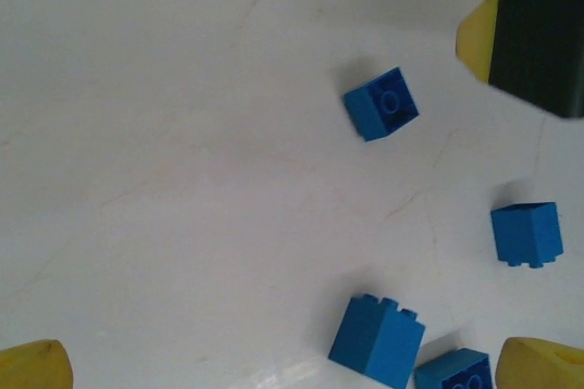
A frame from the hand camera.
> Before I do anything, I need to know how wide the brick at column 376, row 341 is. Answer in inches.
The brick at column 376, row 341 has a width of 1.7 inches.
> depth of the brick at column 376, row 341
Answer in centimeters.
The camera sees the brick at column 376, row 341 at a depth of 22.2 centimeters.
